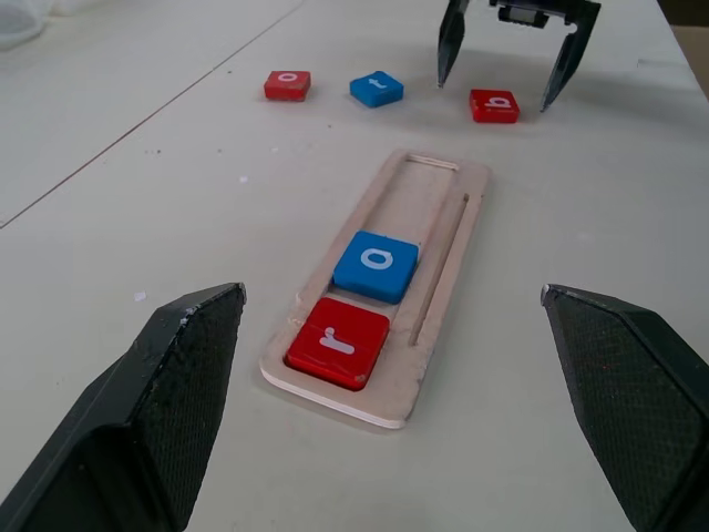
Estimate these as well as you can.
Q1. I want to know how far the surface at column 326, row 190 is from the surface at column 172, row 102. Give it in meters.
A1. 0.164 m

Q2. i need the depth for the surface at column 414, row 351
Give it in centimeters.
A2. 17.2 cm

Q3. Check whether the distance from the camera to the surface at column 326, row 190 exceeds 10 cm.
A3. Yes

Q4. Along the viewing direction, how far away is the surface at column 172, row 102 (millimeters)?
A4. 328 mm

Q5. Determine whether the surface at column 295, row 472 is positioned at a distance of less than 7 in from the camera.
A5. Yes

